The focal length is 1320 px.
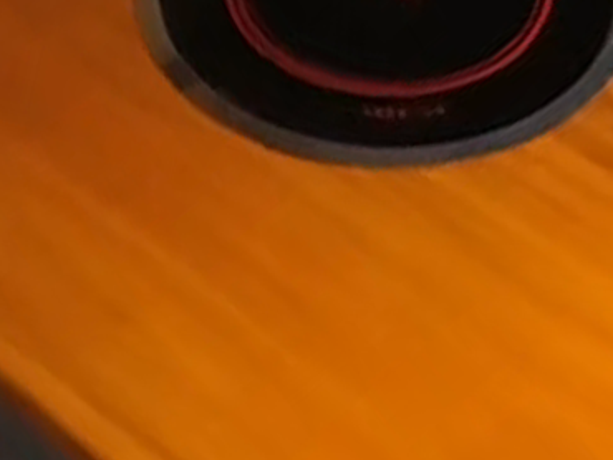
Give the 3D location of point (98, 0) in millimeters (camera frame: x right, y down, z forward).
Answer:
(-132, -145, 829)

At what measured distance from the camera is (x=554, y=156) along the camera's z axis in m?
0.74

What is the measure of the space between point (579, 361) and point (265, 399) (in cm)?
15.7

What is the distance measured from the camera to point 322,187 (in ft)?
2.39

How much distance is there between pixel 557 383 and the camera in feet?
2.15

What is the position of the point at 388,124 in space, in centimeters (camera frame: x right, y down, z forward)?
(4.8, -6.2, 77.0)

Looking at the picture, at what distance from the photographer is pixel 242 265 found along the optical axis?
27.61 inches

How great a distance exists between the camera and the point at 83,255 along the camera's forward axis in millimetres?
702

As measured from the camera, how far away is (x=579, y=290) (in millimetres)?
682

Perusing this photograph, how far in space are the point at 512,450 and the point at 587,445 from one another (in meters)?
0.04

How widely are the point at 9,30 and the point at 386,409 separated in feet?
1.15

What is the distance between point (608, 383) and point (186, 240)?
232mm

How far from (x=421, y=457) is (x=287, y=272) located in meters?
0.13

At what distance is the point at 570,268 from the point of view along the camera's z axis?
0.69m

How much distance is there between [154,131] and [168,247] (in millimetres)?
85

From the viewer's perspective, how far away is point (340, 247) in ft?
2.32

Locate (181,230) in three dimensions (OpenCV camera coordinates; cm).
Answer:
(-6.7, 0.0, 71.4)

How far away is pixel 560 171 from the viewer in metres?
0.73
